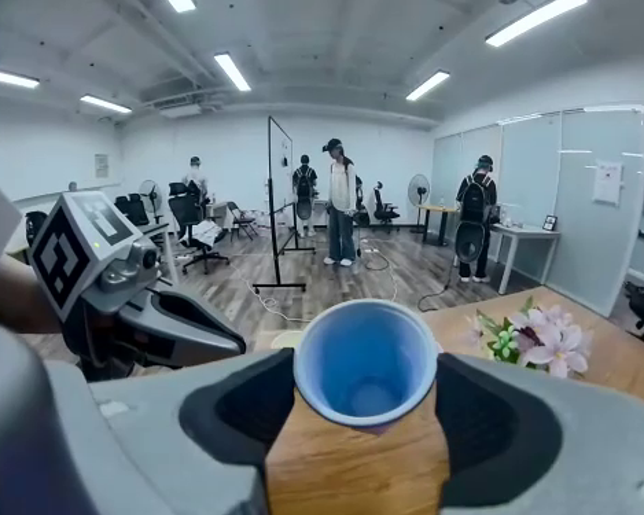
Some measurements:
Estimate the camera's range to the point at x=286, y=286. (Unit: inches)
The point at x=286, y=286 sits about 87.5 inches away.

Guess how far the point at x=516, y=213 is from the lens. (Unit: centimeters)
I'd say 182.0 centimeters.

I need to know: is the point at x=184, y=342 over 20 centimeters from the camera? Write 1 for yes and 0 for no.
0

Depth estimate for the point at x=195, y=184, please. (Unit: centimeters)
It's roughly 300.6 centimeters from the lens.

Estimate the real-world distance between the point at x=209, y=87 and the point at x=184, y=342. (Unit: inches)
Roughly 224.3 inches.

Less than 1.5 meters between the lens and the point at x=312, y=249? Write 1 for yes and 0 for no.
0

